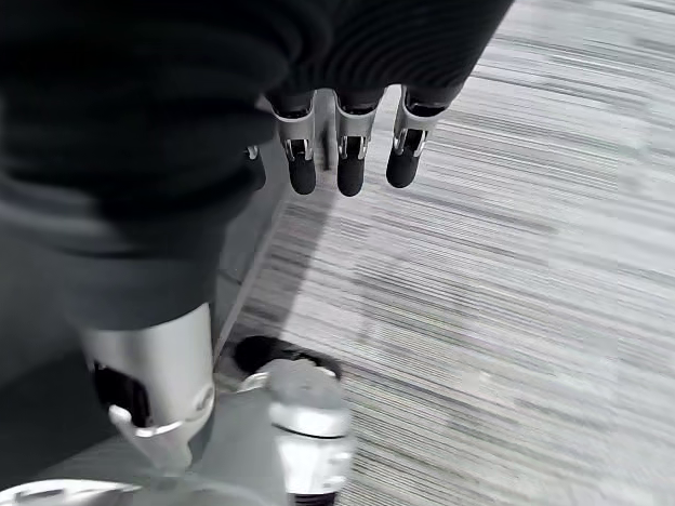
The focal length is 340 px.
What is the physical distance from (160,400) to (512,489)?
2.045ft

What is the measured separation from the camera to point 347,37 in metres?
0.073

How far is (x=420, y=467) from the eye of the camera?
0.527 meters

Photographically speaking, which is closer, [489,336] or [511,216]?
[489,336]

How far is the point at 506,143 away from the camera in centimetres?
72.1

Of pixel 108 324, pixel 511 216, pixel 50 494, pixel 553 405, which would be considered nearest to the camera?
pixel 108 324

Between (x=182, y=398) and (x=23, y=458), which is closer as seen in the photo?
(x=182, y=398)

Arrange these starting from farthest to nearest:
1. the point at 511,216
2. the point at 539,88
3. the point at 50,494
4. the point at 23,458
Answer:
the point at 539,88, the point at 511,216, the point at 23,458, the point at 50,494

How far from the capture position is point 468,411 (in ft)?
1.809

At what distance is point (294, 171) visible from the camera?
0.189 metres

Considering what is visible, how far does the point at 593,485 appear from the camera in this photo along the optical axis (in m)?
0.508

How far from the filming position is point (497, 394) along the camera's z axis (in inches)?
21.97

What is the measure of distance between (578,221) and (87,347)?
775 millimetres

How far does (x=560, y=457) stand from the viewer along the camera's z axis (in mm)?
523

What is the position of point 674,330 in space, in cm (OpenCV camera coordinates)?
(56.4, 13.0, 58.0)

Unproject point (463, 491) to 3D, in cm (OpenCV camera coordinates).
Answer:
(19.3, 36.6, 51.3)

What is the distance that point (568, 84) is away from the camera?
30.11 inches

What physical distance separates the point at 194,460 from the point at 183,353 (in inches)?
1.83

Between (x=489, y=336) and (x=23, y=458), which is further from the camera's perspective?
(x=489, y=336)

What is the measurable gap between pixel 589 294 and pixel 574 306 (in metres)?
0.035

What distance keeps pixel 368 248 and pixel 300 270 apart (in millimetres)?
139

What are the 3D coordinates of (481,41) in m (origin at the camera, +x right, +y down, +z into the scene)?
(0.034, -0.049, 0.083)

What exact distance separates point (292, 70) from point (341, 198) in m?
0.626
